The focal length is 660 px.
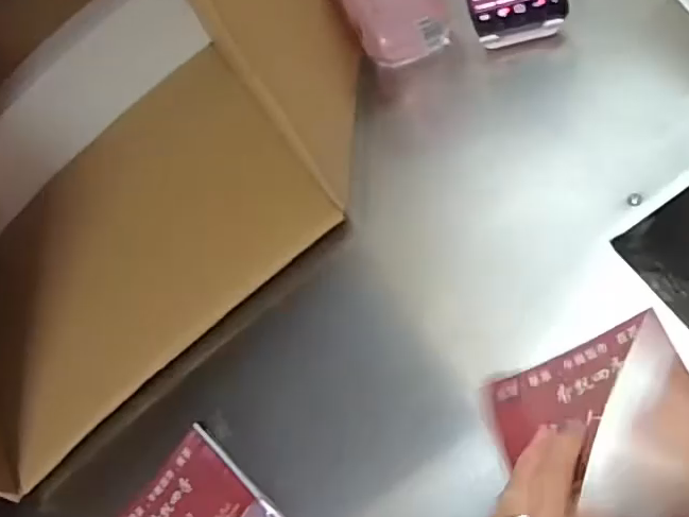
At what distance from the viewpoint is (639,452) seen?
0.248 metres

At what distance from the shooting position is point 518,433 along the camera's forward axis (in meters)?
0.348

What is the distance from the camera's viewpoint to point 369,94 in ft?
1.823

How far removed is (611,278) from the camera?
370 mm

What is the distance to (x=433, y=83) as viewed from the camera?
0.530 metres

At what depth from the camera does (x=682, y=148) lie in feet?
1.284

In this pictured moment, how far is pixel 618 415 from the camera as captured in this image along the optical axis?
0.265 m

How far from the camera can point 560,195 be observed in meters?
0.414

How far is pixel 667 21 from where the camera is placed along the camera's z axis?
0.448 m
